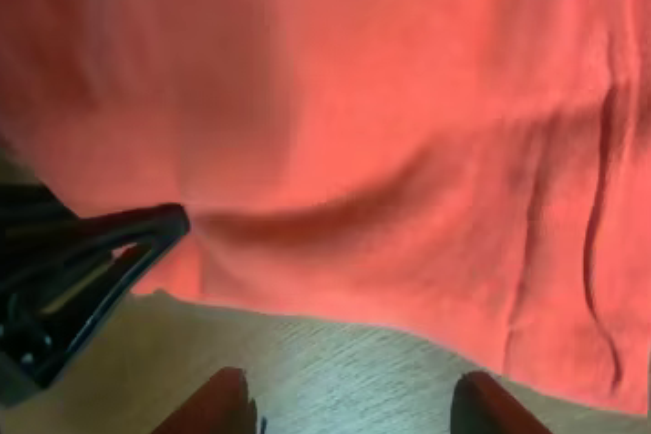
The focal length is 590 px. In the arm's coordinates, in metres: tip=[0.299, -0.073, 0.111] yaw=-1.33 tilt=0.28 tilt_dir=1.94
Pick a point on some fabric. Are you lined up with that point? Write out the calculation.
Fabric: at (422, 59)
Where the gripper would land: (449, 134)
Gap right in the picture ≈ -0.009 m
Gap up in the picture ≈ 0.025 m
Picture right, in the arm's axes = (cos(yaw), sin(yaw)) = (cos(-1.33), sin(-1.33)) = (0.238, -0.971)
Picture up, in the arm's axes = (-sin(yaw), cos(yaw)) = (0.971, 0.238)
Move = gap right × picture right + gap up × picture up = -0.009 × (0.238, -0.971) + 0.025 × (0.971, 0.238) = (0.022, 0.015) m
New position = tip + move = (0.299, -0.073) + (0.022, 0.015) = (0.321, -0.058) m
Length of the move = √(0.022² + 0.015²) = 0.027 m
Lined up (within 0.02 m)? 0.027 ≥ 0.02, so no
